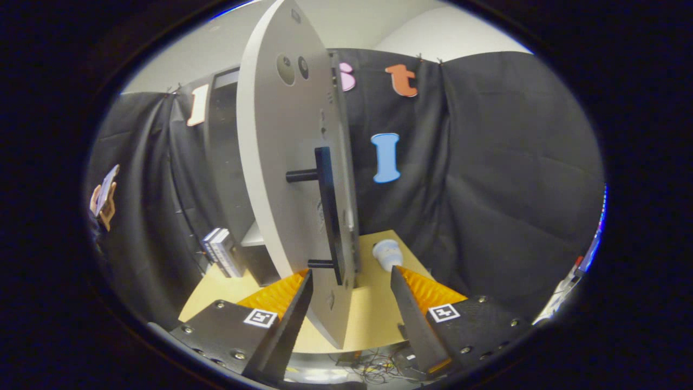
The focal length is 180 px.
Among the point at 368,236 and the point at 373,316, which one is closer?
the point at 373,316

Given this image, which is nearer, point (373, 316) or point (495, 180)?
point (373, 316)

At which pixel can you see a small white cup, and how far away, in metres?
[388, 253], 0.735 metres

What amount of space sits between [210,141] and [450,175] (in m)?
1.214

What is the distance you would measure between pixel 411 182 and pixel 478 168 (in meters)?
0.423

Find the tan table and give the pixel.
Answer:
[373, 319]

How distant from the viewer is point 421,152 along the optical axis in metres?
0.949

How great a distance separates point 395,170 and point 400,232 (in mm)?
472

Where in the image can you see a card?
[104,197]

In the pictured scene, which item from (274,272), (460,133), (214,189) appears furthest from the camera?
(460,133)

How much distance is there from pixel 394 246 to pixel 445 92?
3.685 feet

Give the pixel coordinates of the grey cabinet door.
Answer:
(287, 162)

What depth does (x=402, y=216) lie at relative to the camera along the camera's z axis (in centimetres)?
110.6

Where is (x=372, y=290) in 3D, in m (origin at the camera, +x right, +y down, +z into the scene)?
(0.082, 0.390, 0.601)

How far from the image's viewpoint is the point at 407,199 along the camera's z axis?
1.061 meters

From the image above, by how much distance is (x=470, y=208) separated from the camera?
87.5cm

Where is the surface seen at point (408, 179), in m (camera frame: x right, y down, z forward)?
(0.341, -0.156, 1.005)

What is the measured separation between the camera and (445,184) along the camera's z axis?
1.043 metres

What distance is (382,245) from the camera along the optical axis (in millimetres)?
796

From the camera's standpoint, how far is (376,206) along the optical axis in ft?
3.448

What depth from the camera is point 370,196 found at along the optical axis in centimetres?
102.0
